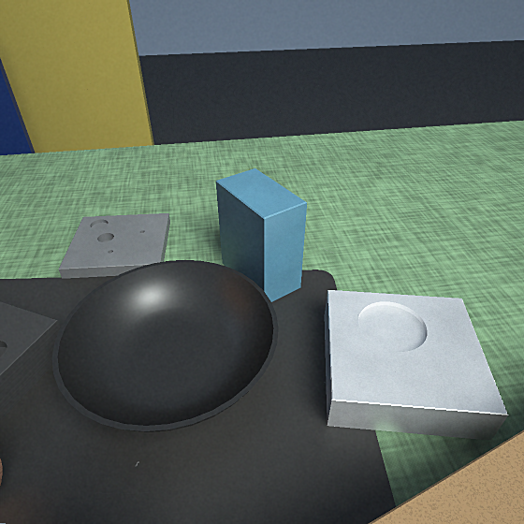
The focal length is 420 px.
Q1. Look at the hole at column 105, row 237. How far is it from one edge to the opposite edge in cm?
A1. 1.4

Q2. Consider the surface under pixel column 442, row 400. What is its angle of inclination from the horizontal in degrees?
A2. 0

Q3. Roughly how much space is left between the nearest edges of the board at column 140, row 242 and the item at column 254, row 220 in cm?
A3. 5.0

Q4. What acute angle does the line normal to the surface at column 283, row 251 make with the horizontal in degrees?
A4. 0

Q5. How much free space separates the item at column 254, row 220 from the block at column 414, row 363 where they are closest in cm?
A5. 3.3

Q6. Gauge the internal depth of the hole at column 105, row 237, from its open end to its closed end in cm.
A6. 0.8

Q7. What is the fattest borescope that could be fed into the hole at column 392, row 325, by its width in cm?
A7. 4.3

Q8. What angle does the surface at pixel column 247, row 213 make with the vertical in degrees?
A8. 0

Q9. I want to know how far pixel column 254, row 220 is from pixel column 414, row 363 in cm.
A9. 13.3

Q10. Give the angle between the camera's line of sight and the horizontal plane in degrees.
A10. 39

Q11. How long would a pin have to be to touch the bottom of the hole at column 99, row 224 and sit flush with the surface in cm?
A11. 0.3

